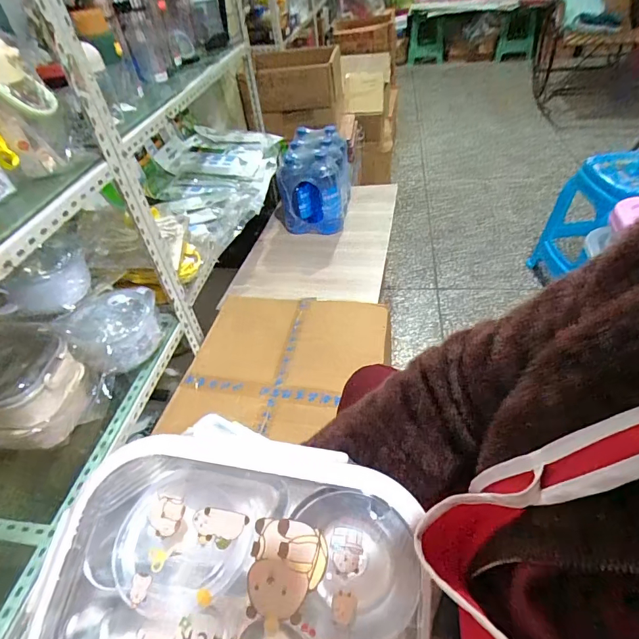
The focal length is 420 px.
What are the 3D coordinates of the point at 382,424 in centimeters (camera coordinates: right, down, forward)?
(5.7, 9.5, 37.7)

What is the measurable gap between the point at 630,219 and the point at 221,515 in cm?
111.3

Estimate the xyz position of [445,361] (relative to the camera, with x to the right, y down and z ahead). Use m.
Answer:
(0.112, 0.037, 0.372)

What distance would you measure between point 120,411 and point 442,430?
0.63 metres

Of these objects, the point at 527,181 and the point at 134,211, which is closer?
the point at 134,211

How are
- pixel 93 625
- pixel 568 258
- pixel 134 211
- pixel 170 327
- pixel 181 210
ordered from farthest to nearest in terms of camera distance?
pixel 568 258 → pixel 181 210 → pixel 170 327 → pixel 134 211 → pixel 93 625

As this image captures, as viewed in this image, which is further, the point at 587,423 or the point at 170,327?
the point at 170,327

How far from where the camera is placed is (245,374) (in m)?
0.98

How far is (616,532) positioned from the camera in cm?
17.5

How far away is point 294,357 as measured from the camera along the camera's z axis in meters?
0.97

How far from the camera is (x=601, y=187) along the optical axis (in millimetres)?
1296

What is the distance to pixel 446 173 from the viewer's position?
2.26m

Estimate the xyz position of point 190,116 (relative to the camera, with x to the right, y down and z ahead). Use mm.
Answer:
(-429, -673, 1386)

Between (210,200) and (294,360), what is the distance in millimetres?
482

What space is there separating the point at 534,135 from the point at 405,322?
173.9 cm

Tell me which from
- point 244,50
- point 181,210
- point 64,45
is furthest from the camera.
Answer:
point 244,50

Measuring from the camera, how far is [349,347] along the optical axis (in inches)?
39.48

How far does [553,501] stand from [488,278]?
157.4cm

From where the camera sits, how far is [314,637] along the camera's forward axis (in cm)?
25.2

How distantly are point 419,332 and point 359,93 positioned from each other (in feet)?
3.85

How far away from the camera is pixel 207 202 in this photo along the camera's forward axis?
3.573ft

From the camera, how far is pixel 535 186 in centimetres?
215.4

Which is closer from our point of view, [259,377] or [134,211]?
[134,211]
